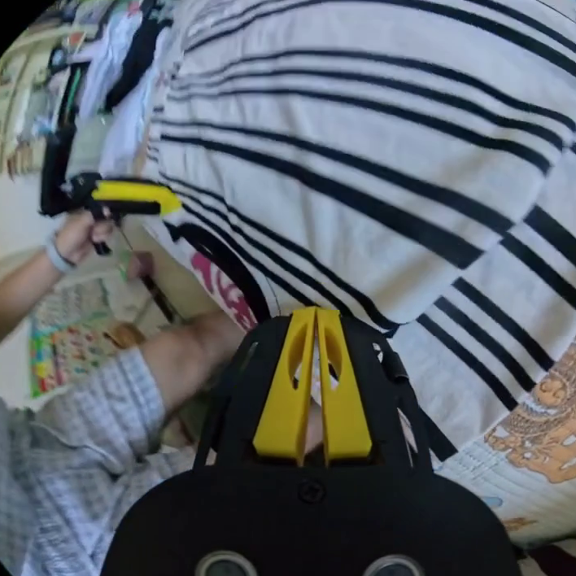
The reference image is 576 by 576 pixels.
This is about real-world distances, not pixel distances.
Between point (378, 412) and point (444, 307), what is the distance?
0.240 ft

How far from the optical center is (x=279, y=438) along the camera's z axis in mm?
58

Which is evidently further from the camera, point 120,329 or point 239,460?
point 120,329

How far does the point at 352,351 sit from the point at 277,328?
0.119ft

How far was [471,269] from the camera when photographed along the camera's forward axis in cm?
9.0

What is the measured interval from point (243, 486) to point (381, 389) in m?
0.054

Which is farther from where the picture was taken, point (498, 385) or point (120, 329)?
point (120, 329)

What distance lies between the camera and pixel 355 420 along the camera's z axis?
60 mm

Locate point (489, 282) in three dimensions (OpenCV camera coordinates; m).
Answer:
(0.098, -0.006, 0.085)

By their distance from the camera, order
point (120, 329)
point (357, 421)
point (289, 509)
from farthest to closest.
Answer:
point (120, 329), point (357, 421), point (289, 509)

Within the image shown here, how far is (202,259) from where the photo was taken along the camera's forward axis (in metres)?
0.258

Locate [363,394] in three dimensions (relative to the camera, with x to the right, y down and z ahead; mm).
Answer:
(25, 36, 68)

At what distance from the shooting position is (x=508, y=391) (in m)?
0.078

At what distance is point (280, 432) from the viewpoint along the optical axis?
0.196 ft

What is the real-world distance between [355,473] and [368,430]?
0.058 feet

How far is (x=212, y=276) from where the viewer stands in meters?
0.252

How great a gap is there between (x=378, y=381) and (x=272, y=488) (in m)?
0.051

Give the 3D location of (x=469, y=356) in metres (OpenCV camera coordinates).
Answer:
(0.097, 0.035, 0.094)

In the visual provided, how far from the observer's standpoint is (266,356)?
0.290 feet

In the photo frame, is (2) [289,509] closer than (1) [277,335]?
Yes

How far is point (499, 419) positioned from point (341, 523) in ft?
0.404

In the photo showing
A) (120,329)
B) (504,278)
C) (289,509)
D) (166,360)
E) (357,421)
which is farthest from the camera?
(120,329)

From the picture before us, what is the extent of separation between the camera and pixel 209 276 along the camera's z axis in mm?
257
